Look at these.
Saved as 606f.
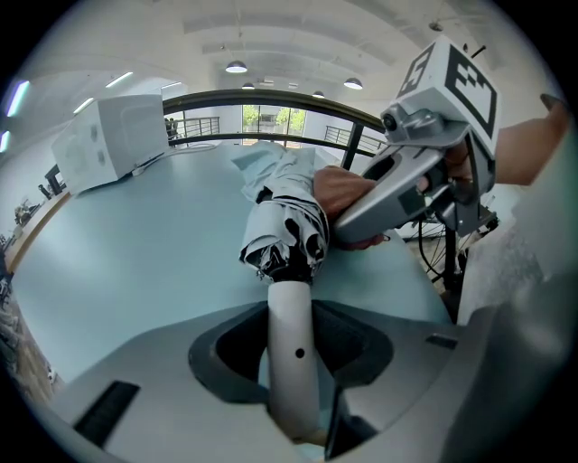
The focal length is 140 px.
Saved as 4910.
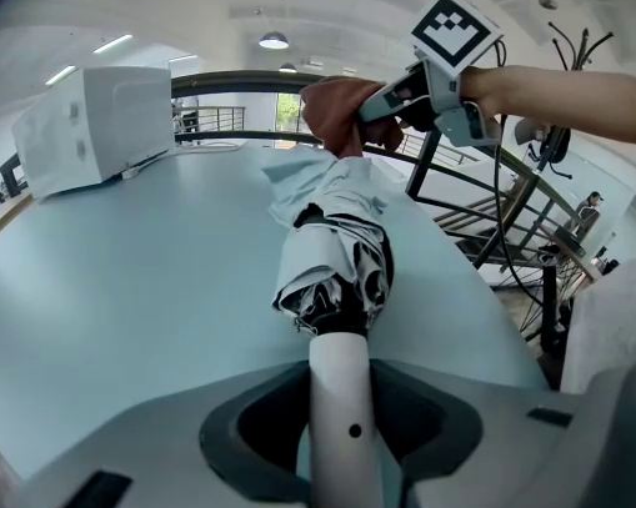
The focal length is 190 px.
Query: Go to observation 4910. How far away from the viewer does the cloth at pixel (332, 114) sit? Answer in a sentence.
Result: I'd say 23.5cm.
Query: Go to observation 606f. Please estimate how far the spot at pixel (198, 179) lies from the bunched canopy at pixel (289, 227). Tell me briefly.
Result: Roughly 28.4cm.
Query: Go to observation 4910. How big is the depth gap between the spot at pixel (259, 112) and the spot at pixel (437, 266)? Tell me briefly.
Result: Roughly 488.8cm farther from the camera.
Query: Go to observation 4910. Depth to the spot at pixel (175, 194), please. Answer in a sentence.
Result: I'd estimate 27.2cm.
